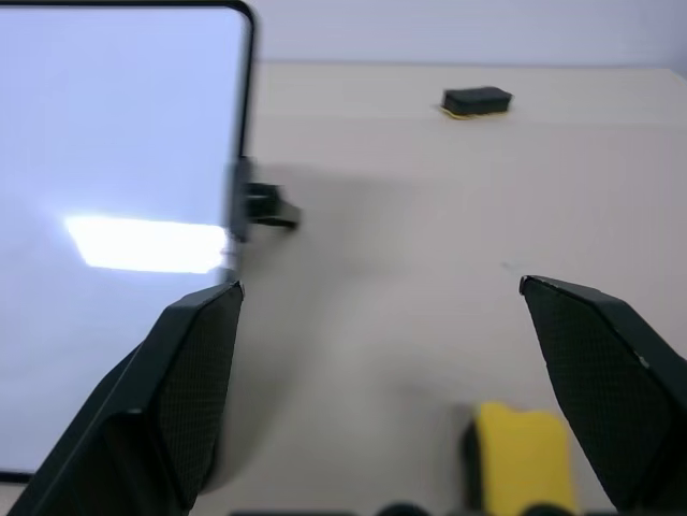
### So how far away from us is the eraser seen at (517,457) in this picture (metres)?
0.151 metres.

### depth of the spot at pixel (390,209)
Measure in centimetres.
29.5 centimetres.

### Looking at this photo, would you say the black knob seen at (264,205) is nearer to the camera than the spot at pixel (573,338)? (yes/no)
No.

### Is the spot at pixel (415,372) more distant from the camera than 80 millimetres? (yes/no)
Yes.

